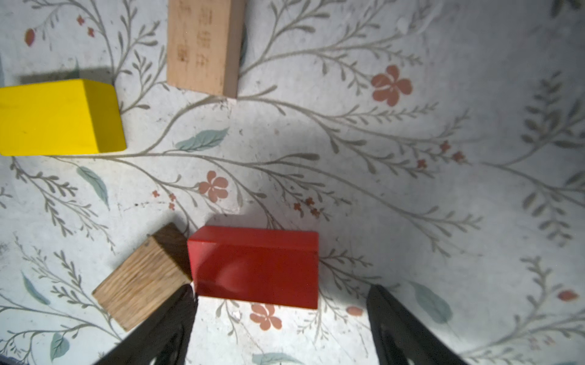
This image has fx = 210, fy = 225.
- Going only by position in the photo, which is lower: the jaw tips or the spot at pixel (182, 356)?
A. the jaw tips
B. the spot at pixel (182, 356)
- B
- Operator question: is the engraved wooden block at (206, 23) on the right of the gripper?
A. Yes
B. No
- B
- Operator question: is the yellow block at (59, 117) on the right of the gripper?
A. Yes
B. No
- B
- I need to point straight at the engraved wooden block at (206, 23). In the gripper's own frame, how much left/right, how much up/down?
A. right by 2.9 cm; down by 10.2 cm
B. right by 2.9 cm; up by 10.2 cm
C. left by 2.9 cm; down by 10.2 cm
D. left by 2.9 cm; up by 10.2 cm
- D
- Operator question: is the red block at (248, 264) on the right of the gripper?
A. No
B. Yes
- A
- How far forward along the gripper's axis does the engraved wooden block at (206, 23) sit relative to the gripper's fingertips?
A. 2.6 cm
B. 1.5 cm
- A
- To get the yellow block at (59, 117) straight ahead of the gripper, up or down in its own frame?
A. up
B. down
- A
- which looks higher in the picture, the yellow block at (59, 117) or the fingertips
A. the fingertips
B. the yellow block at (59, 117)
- B
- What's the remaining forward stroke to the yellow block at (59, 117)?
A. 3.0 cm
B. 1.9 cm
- A
